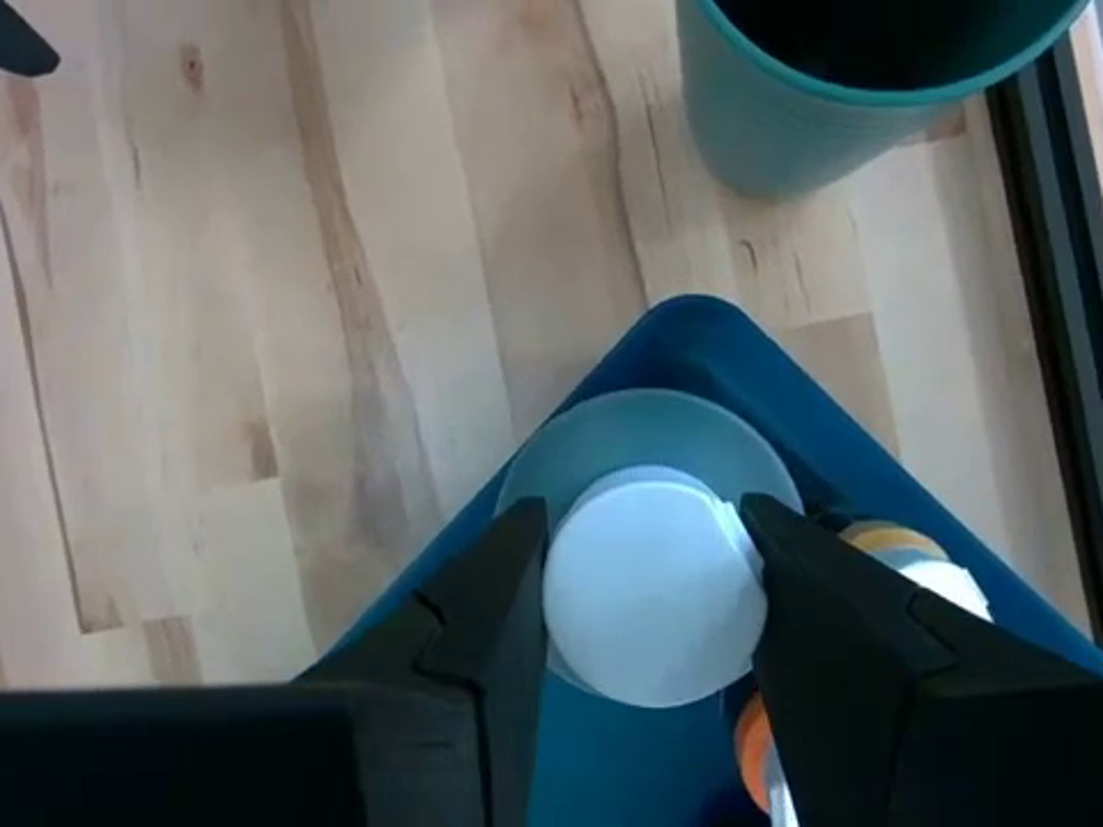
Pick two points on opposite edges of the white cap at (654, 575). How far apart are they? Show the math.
True size ≈ 2.8 cm
Opposite edges: (654, 467), (654, 706)
Size in pixels = 706 − 467 = 239 px
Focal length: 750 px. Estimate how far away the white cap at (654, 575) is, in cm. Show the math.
Distance = focal length × true size ÷ size in pixels = 750 × 2.8 ÷ 239 = 8.8 cm
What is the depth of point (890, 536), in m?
0.183
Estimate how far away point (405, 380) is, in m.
0.270
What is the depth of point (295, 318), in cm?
27.3
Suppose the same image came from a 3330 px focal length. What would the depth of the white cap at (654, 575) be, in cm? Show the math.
Distance = focal length × true size ÷ size in pixels = 3330 × 2.8 ÷ 239 = 39.0 cm
